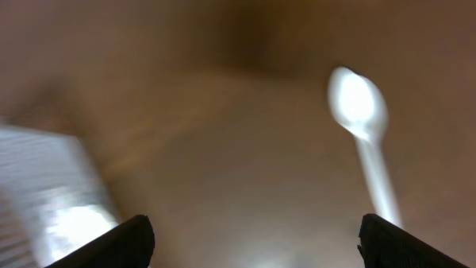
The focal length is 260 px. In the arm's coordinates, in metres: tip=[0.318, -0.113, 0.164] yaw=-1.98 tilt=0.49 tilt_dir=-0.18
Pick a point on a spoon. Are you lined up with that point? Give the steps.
Spoon: pixel (355, 96)
Spot straight below the gripper: (272, 183)
Offset right in the picture ≈ 0.084 m
Offset up in the picture ≈ 0.089 m
Picture right, in the arm's axes = (cos(yaw), sin(yaw)) = (cos(-1.98), sin(-1.98)) = (-0.398, -0.917)
Picture up, in the arm's axes = (-sin(yaw), cos(yaw)) = (0.917, -0.398)
Move = offset right · picture right + offset up · picture up = 0.084 · (-0.398, -0.917) + 0.089 · (0.917, -0.398) = (0.048, -0.112) m
Goal = tip + move = (0.318, -0.113) + (0.048, -0.112) = (0.366, -0.225) m
Length of the move = √(0.048² + (-0.112)²) = 0.122 m
Lined up (within 0.02 m)? 0.122 ≥ 0.02, so no
